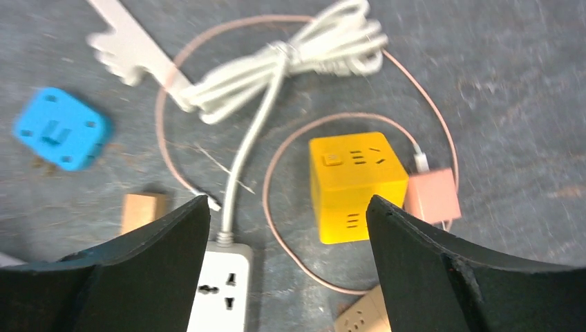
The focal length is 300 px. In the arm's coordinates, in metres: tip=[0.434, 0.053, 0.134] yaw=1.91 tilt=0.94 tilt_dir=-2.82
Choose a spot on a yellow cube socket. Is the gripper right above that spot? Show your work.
Yellow cube socket: at (356, 184)
Where the gripper would land: (285, 192)
Error right in the image: about 0.045 m
Error up in the image: about 0.007 m
Image right, in the arm's axes = (cos(yaw), sin(yaw)) = (cos(1.91), sin(1.91)) = (-0.333, 0.943)
Image up, in the arm's axes = (-sin(yaw), cos(yaw)) = (-0.943, -0.333)
Move = error right * image right + error up * image up = 0.045 * (-0.333, 0.943) + 0.007 * (-0.943, -0.333) = (-0.022, 0.040) m
Goal = tip + move = (0.434, 0.053) + (-0.022, 0.040) = (0.412, 0.093) m
Length of the move = sqrt((-0.022)^2 + 0.040^2) = 0.046 m
Lined up (within 0.02 m)? 0.046 >= 0.02, so no
